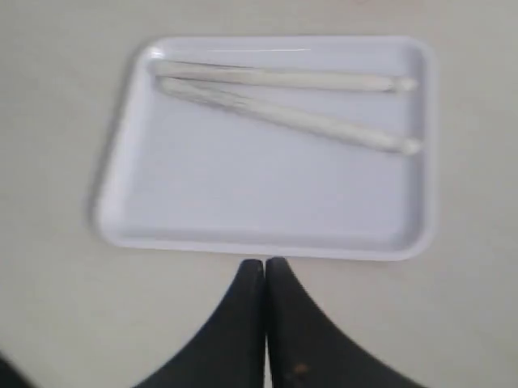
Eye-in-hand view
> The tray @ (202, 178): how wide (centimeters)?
26.8 cm
